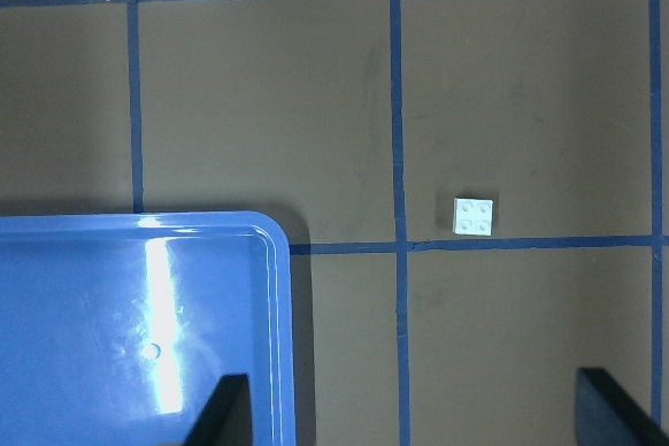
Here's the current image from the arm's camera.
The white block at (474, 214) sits 32.9 cm from the gripper's fingertips.
